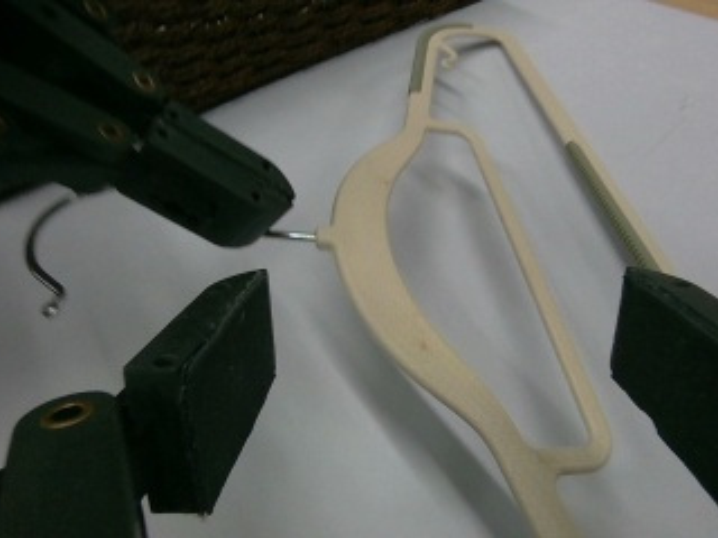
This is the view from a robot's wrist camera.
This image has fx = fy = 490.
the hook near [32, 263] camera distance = 24.6 centimeters.
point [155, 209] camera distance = 13.3 centimeters.
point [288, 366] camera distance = 18.3 centimeters.
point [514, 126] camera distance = 25.4 centimeters.
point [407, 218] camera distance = 22.3 centimeters.
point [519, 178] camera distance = 22.6 centimeters.
